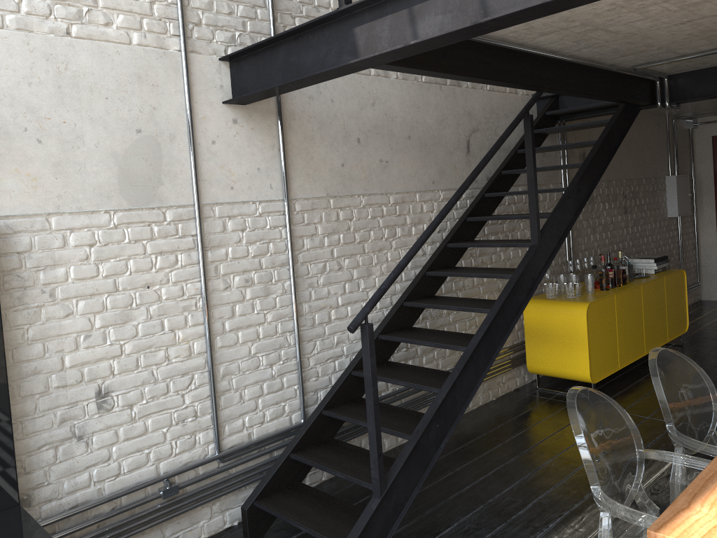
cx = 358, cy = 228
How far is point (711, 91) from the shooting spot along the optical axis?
4566 millimetres

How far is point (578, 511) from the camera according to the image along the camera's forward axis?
3205 mm

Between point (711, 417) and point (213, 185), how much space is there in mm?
2577

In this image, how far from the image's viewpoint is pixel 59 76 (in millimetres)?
2748

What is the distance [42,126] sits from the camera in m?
2.69

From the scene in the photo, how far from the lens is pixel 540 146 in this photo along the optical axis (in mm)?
5187

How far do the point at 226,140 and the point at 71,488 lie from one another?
1817 millimetres

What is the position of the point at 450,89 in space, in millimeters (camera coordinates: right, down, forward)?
(700, -1059, 4711)

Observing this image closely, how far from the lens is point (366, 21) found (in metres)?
2.60

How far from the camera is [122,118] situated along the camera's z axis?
9.64 ft

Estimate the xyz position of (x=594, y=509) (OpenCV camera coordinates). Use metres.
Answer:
(1.22, 1.45, 3.21)

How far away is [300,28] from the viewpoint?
2830 mm

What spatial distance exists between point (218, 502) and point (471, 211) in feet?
8.30

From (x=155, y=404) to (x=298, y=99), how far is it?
187 cm

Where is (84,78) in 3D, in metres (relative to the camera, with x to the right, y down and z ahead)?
(-1.25, -0.68, 2.82)

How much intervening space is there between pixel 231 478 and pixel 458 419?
124 centimetres

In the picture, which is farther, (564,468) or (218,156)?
(564,468)

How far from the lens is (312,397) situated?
3712 millimetres

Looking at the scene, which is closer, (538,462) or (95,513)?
(95,513)

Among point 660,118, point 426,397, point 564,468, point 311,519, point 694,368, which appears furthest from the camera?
point 660,118

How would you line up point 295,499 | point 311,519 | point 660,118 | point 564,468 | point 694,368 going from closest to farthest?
1. point 694,368
2. point 311,519
3. point 295,499
4. point 564,468
5. point 660,118

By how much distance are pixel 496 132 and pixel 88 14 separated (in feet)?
10.8
